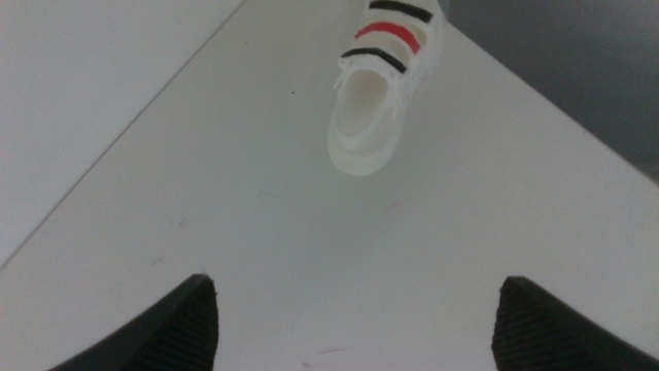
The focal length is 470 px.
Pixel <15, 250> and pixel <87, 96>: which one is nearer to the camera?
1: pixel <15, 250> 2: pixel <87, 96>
2
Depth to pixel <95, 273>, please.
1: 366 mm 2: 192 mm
1
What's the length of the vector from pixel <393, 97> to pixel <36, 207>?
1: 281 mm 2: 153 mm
1
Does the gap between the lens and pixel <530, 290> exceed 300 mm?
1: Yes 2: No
2
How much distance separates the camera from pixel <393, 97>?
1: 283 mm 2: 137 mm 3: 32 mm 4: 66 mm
1
